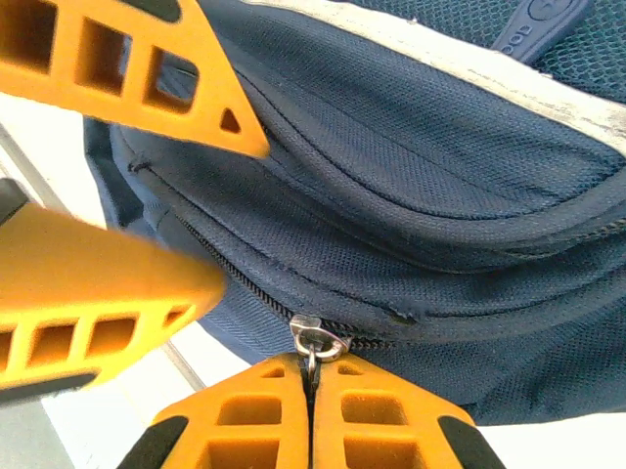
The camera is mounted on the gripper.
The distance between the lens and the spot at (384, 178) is 0.088 meters.
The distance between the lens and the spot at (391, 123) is 0.094 meters.
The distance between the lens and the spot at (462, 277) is 0.089 meters.
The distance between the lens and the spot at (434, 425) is 0.060 meters.
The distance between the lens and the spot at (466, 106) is 0.085 meters.
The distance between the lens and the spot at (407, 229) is 0.085 meters.
